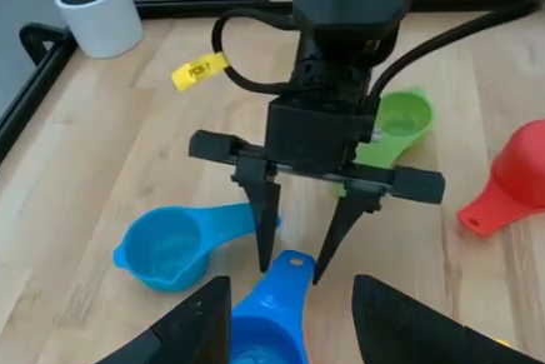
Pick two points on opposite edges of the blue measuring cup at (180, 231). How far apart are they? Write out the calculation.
True span ≈ 6.7 cm
Endpoints: (159, 208), (208, 263)
Apparent span = sqrt((208 - 159)^2 + (263 - 208)^2) = 74 px
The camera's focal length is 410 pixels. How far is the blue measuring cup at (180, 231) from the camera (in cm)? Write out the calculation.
Distance from the camera = focal length * true span / apparent span = 410 * 6.7 / 74 = 37.1 cm
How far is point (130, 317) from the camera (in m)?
0.35
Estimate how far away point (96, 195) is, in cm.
43.5
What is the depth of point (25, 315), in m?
0.37
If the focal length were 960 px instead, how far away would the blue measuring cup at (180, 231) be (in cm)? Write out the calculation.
Distance from the camera = focal length * true span / apparent span = 960 * 6.7 / 74 = 86.9 cm
